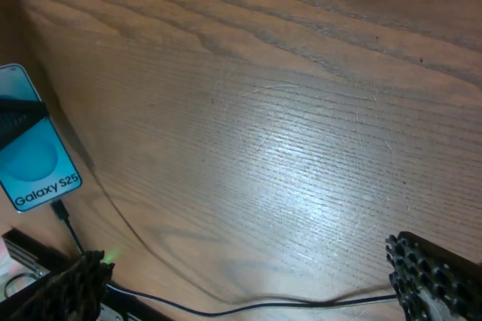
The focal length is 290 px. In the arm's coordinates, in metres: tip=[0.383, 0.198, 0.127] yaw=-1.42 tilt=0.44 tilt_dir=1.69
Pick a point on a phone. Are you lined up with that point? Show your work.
Phone: at (34, 168)
Spot straight below the gripper: (319, 139)
Gap right in the picture ≈ -0.289 m
Gap up in the picture ≈ -0.065 m
Picture right, in the arm's axes = (cos(yaw), sin(yaw)) = (cos(-1.42), sin(-1.42)) = (0.150, -0.989)
Picture up, in the arm's axes = (-sin(yaw), cos(yaw)) = (0.989, 0.150)
Move = gap right * picture right + gap up * picture up = -0.289 * (0.150, -0.989) + (-0.065) * (0.989, 0.150) = (-0.108, 0.276) m
Target = tip + move = (0.383, 0.198) + (-0.108, 0.276) = (0.275, 0.474) m
Distance to move = sqrt((-0.108)^2 + 0.276^2) = 0.296 m
Lined up (within 0.02 m)? 0.296 >= 0.02, so no
